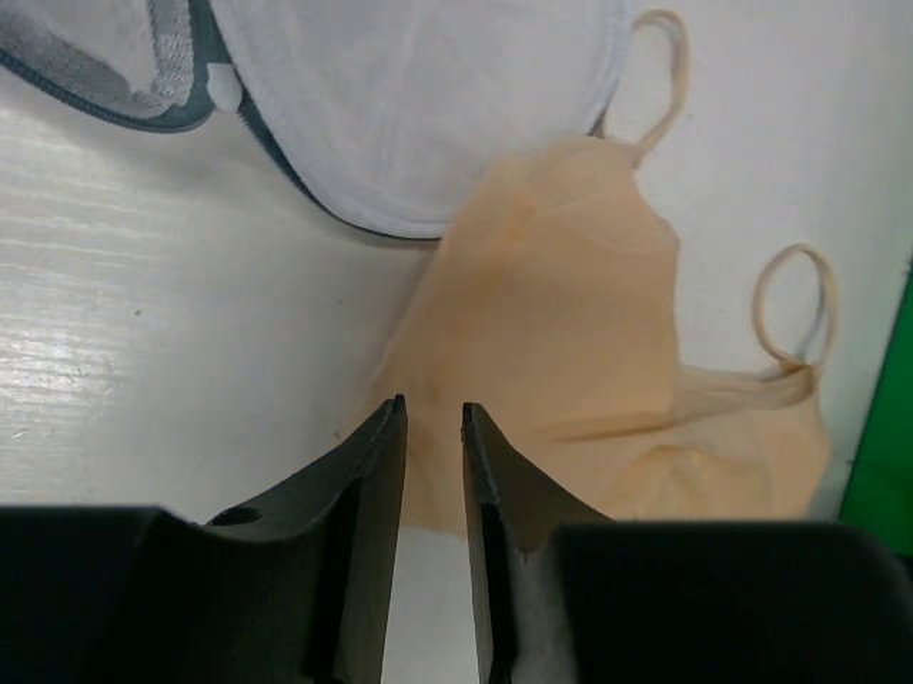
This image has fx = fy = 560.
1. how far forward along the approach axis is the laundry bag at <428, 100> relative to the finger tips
Around 110 mm.
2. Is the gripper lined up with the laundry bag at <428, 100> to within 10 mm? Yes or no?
No.
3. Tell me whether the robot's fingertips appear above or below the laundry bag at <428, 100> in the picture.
Below.
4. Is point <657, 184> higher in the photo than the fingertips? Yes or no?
Yes.
